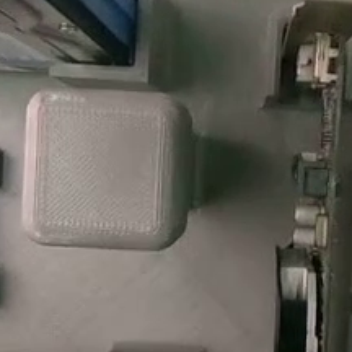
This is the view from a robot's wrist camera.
Prompt: How do pixel (x=43, y=251) and pixel (x=100, y=167) compare, which is closer to the camera?
Response: pixel (x=100, y=167)

Prompt: How far away does the tray @ (x=222, y=279) sit from the point where this was shot?
Response: 25.7 cm

Prompt: For pixel (x=202, y=289) and pixel (x=149, y=129), whose distance to the camera is larger?
Response: pixel (x=202, y=289)

Prompt: What's the range from the camera to pixel (x=287, y=3)?
Response: 25.3 cm

Prompt: Report the point-to-point distance between pixel (x=5, y=56) and the tray @ (x=222, y=279).
Response: 11.5 cm

Prompt: What depth would a depth sensor at the camera report for pixel (x=5, y=56)?
Response: 22.4 cm

Prompt: How far away from the viewer does pixel (x=253, y=3) sit?
Response: 25.5 cm

